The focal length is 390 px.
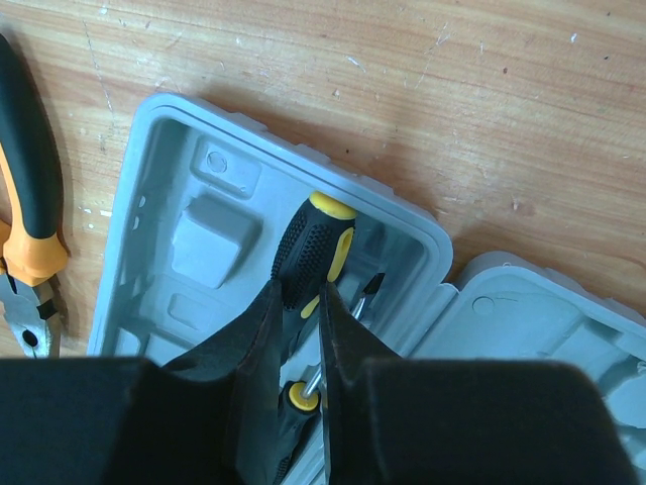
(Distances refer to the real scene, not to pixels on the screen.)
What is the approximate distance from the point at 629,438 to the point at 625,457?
18.8cm

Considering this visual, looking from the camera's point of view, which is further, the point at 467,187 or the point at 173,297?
the point at 173,297

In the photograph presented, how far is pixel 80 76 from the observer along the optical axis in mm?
155

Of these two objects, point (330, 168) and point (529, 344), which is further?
point (529, 344)

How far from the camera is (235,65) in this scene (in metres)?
0.14

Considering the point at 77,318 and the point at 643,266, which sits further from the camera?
the point at 77,318

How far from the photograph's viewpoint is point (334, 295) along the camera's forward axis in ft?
0.41

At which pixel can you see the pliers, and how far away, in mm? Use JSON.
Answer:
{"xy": [30, 192], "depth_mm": 164}

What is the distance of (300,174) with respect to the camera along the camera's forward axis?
13.0cm

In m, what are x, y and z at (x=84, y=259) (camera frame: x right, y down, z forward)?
(-0.118, 0.010, 0.195)

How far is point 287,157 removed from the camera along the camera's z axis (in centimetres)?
13.0

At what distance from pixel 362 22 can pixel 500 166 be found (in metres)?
0.07

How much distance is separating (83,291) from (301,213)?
140 mm

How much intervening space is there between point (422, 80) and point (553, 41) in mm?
41

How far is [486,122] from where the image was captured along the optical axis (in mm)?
135

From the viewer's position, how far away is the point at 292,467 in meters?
0.20

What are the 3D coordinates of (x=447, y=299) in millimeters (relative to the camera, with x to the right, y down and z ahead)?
(46, 22, 142)

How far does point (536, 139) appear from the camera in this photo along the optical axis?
0.14 m
